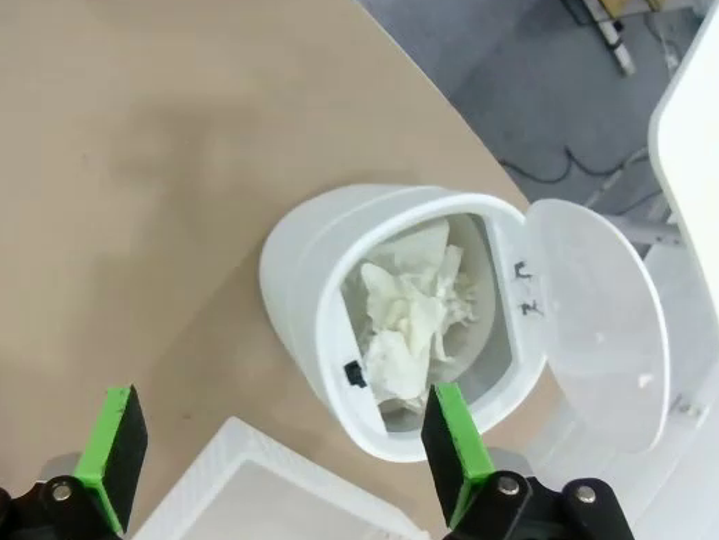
- the crumpled white paper at (411, 315) depth estimate: 26 cm
- the round white bin at (302, 268) distance from viewpoint: 25 cm
- viewer distance to point (242, 29): 30 cm
- range to point (53, 264): 28 cm
- excess range of point (286, 180) relative to point (327, 300): 12 cm
